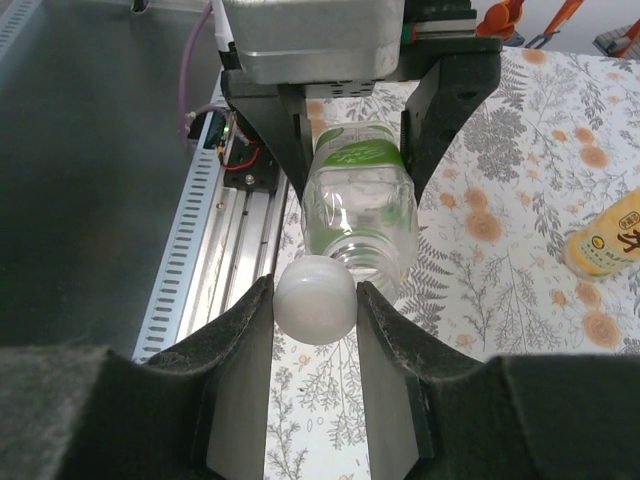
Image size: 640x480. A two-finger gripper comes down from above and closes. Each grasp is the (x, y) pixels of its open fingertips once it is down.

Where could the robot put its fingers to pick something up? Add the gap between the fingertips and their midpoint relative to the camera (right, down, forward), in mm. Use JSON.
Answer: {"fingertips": [[171, 106], [198, 104]], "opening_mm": 34, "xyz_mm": [-183, -178, 523]}

